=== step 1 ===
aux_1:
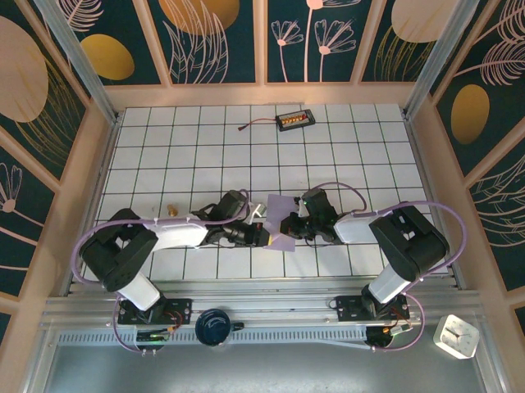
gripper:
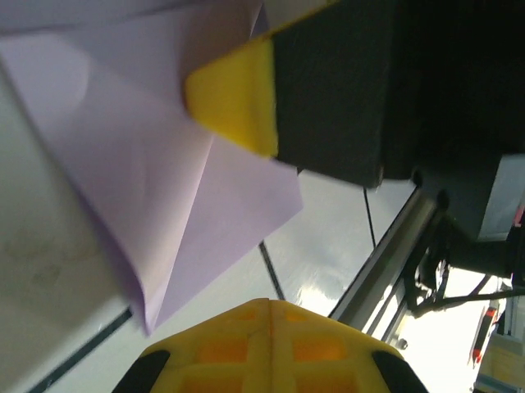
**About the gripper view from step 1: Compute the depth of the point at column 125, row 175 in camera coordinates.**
4.1in

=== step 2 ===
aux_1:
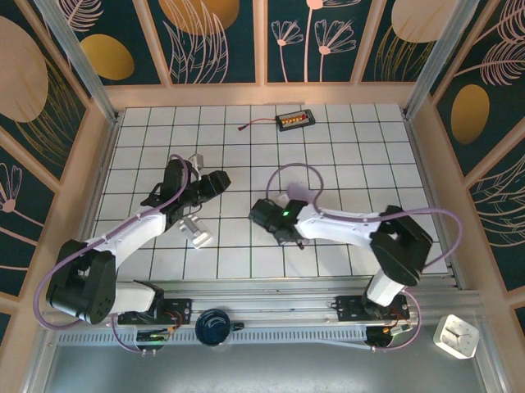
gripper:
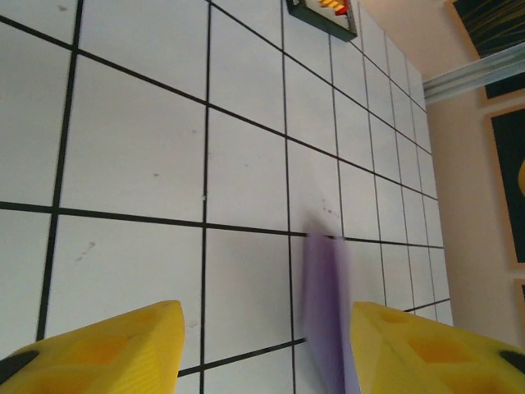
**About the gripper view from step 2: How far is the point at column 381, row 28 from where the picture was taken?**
23.5in

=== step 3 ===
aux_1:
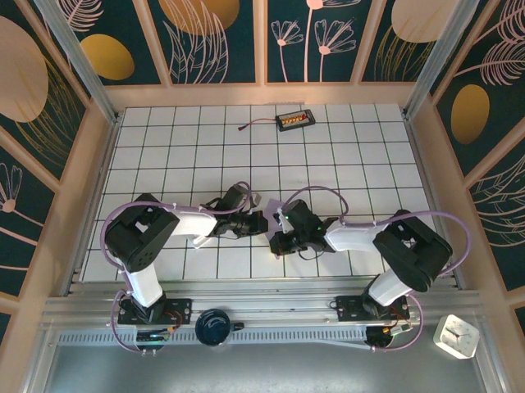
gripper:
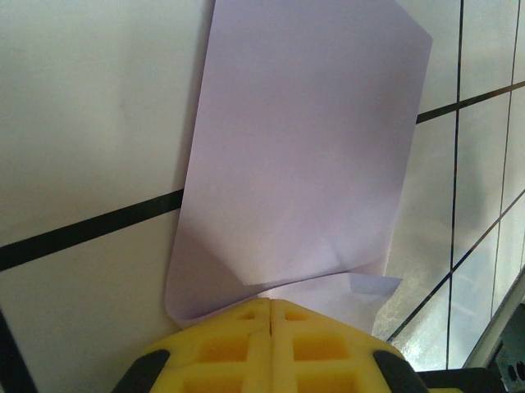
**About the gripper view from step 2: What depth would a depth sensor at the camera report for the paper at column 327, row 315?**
13.4in

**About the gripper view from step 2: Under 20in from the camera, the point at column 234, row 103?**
yes

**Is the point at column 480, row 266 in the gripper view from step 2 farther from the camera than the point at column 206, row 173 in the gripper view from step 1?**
yes

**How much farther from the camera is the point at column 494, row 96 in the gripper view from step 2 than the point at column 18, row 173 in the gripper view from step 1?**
24.4in

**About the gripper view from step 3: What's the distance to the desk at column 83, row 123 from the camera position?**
2.3in

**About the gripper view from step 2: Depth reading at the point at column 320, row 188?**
14.5in

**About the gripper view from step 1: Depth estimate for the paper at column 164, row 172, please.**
4.4in

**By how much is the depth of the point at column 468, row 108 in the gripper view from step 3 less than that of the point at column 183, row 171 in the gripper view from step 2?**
2.4in

